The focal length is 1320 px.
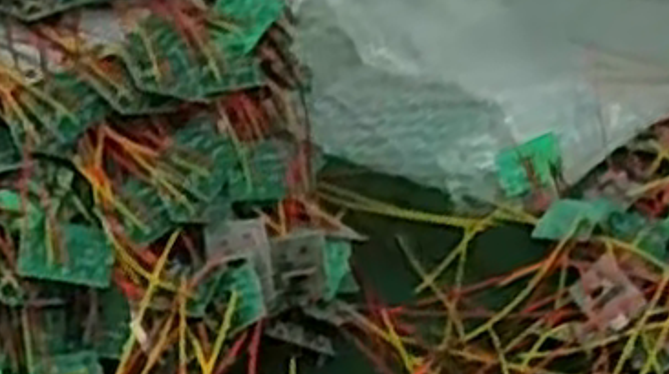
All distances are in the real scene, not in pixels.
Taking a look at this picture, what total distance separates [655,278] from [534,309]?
2.45 inches

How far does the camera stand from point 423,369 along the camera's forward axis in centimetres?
58.7

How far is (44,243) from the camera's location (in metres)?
0.521

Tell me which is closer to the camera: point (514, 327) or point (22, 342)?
point (22, 342)

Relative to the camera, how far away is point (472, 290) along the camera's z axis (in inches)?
25.59

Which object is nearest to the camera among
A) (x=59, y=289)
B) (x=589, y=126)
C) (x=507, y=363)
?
(x=59, y=289)

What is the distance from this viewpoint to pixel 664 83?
730 mm

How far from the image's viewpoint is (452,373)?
593 millimetres

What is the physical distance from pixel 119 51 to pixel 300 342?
0.151 meters

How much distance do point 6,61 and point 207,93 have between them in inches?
3.33

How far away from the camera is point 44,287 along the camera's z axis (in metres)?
0.530

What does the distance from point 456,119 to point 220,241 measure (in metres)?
0.209

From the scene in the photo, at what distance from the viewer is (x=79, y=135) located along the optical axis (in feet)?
1.786

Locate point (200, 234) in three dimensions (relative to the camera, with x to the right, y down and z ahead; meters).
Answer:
(-0.057, 0.020, 0.563)

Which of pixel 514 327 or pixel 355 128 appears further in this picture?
pixel 355 128

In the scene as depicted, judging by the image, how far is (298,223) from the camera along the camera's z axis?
631 millimetres

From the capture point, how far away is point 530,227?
67.0cm

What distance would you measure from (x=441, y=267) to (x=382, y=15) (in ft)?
0.734

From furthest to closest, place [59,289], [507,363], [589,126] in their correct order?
[589,126] > [507,363] > [59,289]

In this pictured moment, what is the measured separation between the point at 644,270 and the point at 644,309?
26mm

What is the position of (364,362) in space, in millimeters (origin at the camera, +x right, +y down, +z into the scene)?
(13, 78, 589)

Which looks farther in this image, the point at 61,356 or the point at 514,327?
the point at 514,327

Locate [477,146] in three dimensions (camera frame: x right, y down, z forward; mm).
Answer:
(78, -22, 718)
